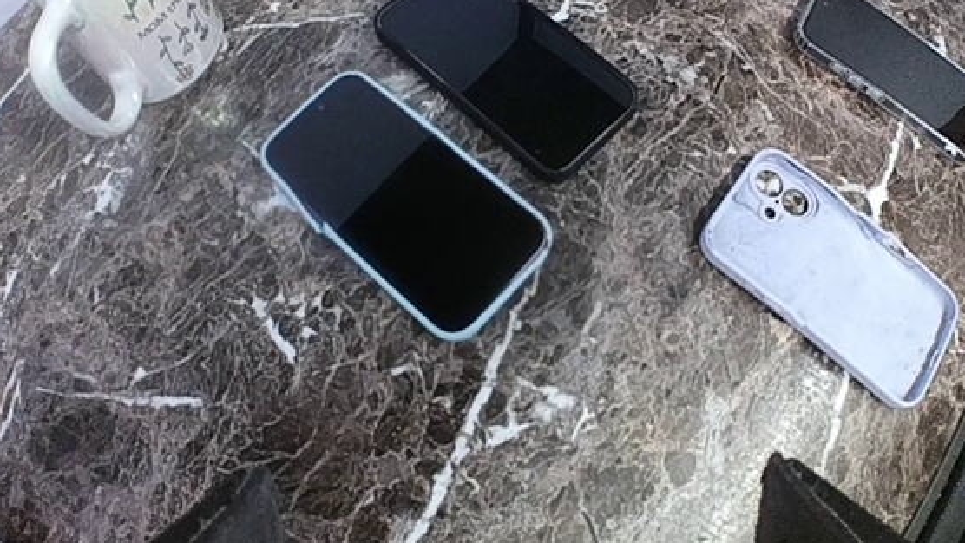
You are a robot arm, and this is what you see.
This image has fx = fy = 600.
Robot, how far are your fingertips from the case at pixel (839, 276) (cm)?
The fingertips are 25.2 centimetres from the case at pixel (839, 276).
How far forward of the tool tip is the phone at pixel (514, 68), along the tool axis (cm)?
25.6 centimetres.
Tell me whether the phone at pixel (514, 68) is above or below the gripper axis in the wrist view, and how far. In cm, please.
1.9 centimetres up relative to the gripper axis.
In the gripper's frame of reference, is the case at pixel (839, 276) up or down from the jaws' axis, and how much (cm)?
The TCP, moving up or down in the end effector's frame to center on the case at pixel (839, 276), needs to go 6.6 centimetres down.
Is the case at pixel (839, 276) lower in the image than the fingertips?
No.
